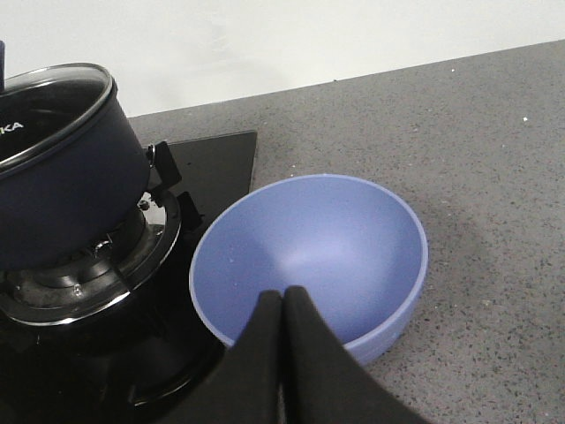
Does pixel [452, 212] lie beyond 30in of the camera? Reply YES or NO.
NO
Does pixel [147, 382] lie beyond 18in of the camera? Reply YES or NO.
NO
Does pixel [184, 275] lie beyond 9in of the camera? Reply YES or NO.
YES
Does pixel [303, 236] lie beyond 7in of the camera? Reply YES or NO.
YES
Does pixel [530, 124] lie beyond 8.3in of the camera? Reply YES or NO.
YES
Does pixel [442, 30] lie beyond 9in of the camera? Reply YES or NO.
YES
